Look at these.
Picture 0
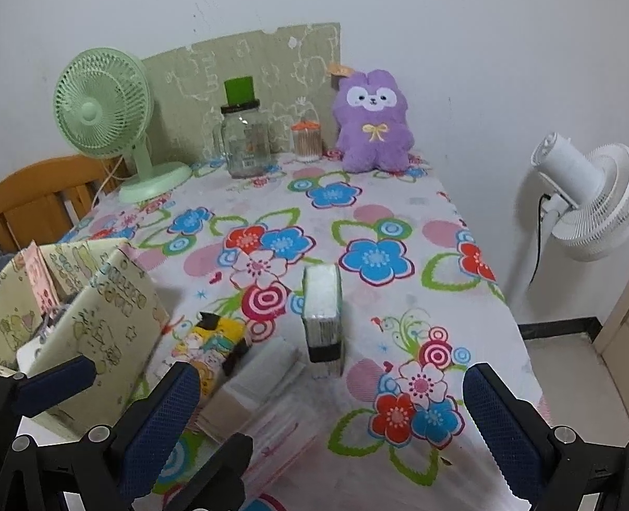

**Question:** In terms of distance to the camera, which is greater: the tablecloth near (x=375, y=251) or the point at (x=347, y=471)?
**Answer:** The tablecloth near (x=375, y=251)

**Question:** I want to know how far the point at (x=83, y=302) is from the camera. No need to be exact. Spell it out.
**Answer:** Seven inches

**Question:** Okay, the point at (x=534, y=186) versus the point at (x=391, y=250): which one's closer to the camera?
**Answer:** The point at (x=391, y=250)

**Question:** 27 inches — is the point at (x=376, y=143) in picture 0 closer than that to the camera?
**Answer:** Yes

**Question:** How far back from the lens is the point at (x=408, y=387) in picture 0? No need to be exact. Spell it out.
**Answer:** Nine inches

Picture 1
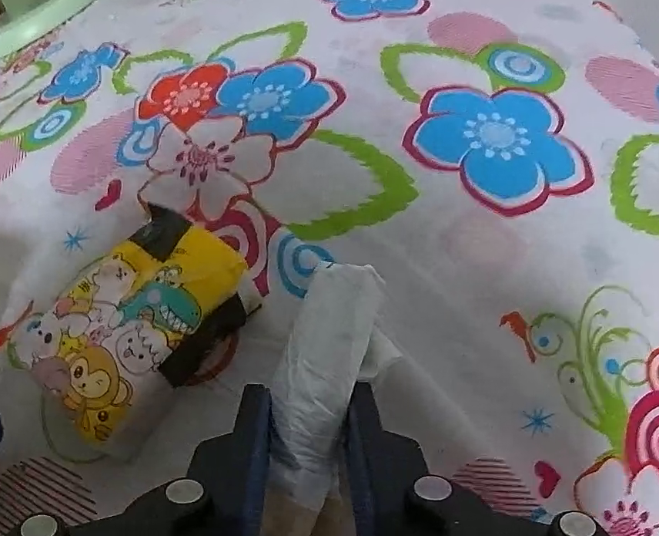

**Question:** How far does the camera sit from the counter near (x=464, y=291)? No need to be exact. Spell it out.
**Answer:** Six inches

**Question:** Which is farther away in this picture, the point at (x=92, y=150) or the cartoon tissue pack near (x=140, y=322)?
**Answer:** The point at (x=92, y=150)

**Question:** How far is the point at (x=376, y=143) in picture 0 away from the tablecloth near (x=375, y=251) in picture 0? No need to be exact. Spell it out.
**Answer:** Ten inches

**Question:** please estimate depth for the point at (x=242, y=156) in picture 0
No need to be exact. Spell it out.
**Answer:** Twenty-two inches

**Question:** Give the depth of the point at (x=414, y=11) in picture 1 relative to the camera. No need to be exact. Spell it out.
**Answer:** Eleven inches

